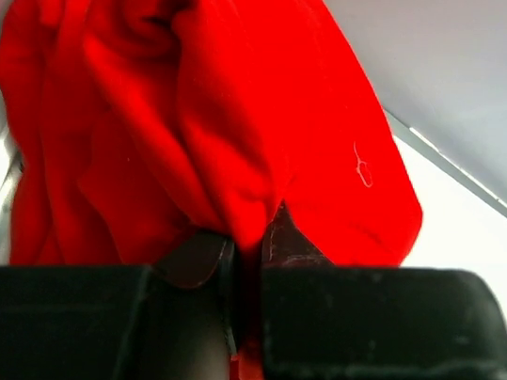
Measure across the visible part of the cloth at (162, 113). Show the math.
True size ≈ 19.2 cm
Edge pixels: (7, 113), (385, 114)
Apparent size = √((385 - 7)² + (114 - 113)²) = 378 px
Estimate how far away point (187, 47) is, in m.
0.101
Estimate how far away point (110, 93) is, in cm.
10.8
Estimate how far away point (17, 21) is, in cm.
17.9
